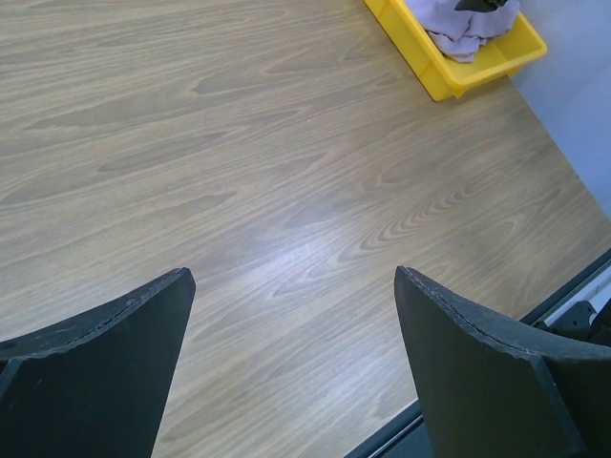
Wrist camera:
Relative to the camera, point (281, 400) sits at a depth of 15 inches.
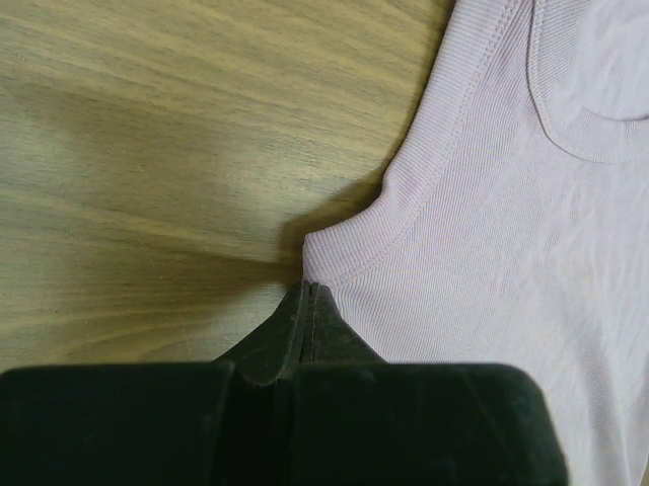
Relative to the camera, point (364, 171) sits at a depth of 7 inches.
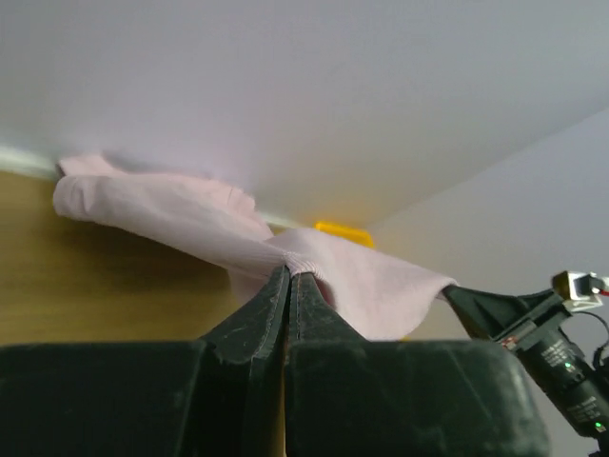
Relative to the camera, point (147, 311) sits at a depth of 19 inches.
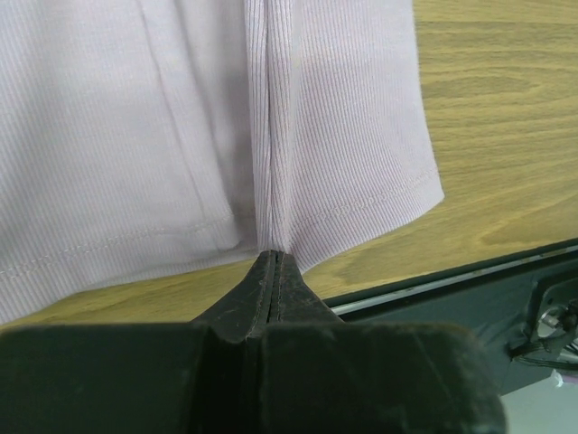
Relative to the camera, point (377, 164) sits at a depth of 6 inches.
